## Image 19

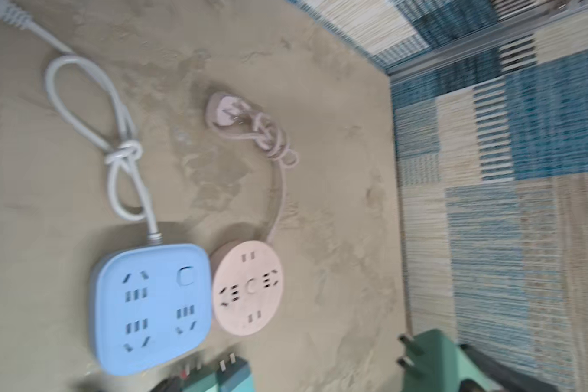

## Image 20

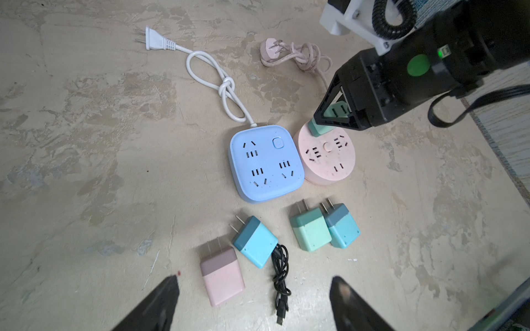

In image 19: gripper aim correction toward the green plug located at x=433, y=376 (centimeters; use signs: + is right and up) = +5.8, -5.3
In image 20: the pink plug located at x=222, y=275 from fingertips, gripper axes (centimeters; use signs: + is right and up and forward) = -3.4, -11.2, +7.0
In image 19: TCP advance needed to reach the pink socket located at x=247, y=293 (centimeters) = 19.5
